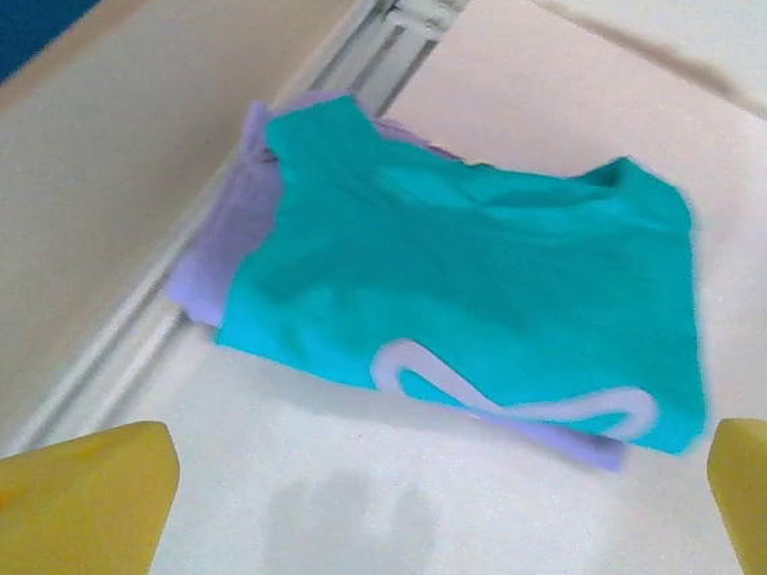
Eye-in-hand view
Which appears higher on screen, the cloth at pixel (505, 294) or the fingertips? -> The cloth at pixel (505, 294)
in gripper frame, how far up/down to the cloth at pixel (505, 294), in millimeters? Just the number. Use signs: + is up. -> -54
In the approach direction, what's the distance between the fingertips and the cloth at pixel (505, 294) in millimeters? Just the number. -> 146
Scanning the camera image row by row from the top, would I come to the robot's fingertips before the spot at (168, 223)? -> No
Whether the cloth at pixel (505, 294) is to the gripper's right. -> Yes
